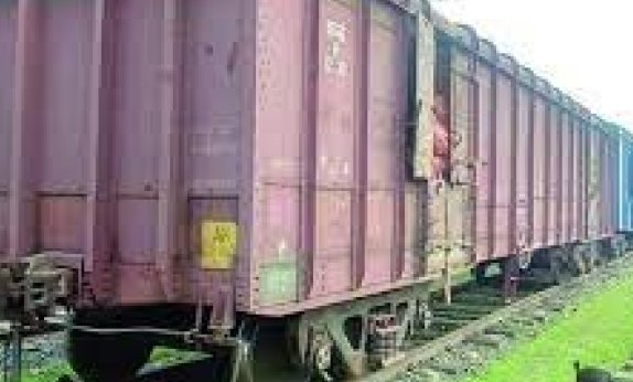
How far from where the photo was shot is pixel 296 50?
19.6ft

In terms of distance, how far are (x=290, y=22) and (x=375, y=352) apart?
3.20 meters

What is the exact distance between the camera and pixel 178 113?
5.79 m

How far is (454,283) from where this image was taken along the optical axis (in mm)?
15306

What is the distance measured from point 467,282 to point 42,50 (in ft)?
36.2

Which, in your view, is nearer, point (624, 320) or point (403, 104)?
point (403, 104)

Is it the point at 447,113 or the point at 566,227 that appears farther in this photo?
the point at 566,227

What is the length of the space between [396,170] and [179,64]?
2.55 meters

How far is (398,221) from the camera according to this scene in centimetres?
773

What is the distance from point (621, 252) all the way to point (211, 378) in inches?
738

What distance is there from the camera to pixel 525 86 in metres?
12.7

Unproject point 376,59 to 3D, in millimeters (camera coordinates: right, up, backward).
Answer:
(488, 1071, -7291)

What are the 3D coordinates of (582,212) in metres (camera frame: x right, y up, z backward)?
(5.30, -0.43, -17.74)

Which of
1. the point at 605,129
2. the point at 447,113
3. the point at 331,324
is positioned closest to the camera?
the point at 331,324

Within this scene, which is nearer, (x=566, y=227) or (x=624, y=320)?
(x=624, y=320)

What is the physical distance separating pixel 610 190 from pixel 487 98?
11710 mm

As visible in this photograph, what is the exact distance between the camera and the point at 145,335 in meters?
7.33

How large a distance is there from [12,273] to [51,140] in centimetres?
115

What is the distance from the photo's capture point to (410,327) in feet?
29.0

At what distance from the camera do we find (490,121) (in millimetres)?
10843

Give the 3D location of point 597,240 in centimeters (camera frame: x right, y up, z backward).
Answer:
(628, -110, -1995)

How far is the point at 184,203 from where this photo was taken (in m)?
5.80

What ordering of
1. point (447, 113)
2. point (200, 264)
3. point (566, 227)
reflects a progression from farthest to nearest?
point (566, 227) → point (447, 113) → point (200, 264)
